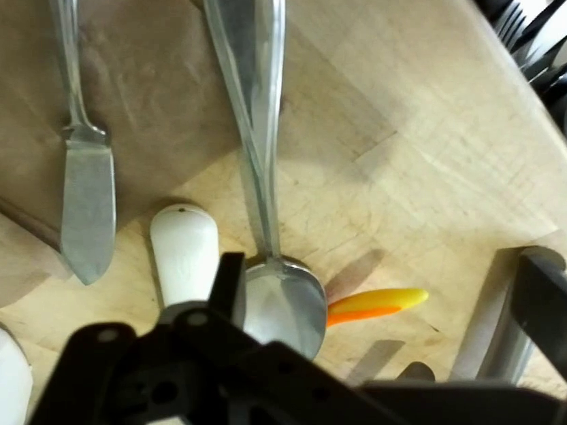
1. Do you see a yellow-orange handle anywhere? (Y/N)
Y
2. Is a white handle visible? (Y/N)
Y
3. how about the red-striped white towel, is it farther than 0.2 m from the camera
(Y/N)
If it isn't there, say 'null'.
null
